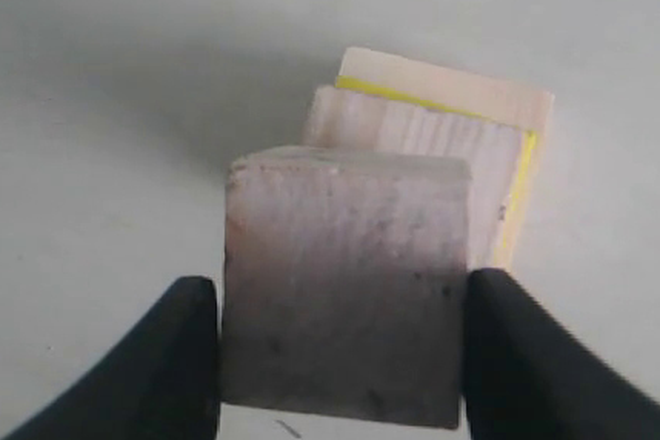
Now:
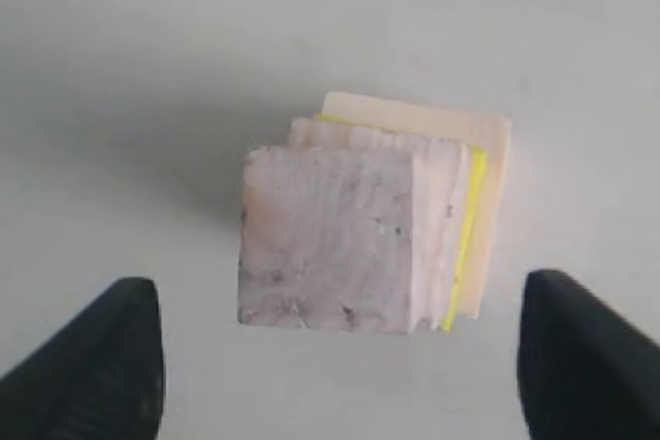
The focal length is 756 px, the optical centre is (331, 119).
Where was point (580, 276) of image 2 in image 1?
[611, 265]
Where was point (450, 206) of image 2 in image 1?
[502, 208]
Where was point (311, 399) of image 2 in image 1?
hidden
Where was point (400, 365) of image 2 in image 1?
hidden
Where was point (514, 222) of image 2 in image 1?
[543, 202]
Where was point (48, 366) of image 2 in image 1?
on the gripper
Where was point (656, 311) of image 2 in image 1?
out of view
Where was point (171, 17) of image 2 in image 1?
out of view
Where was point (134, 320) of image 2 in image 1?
on the gripper
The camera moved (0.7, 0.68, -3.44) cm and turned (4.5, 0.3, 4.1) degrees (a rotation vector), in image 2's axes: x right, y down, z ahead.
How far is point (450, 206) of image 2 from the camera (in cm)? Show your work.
In image 1: (502, 208)
Lens distortion: small
Corrected for the turn = (502, 208) rotated by (-4.5, -0.3, -4.1) degrees = (508, 256)
Parallax in x = 508 - 450 = 58 px
Pixels from centre = 508 - 331 = 177 px
Depth = (focal length · move right - pixels from centre · move ahead) / parallax = (756 · 0.7 - 177 · (-3.44)) / 58 = (529.2 - (-608.88)) / 58 = 1138.08 / 58 = 19.6 cm
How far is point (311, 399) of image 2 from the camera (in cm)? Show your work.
In image 1: hidden, so can't triangulate
Estimated depth ≈ 39.3 cm
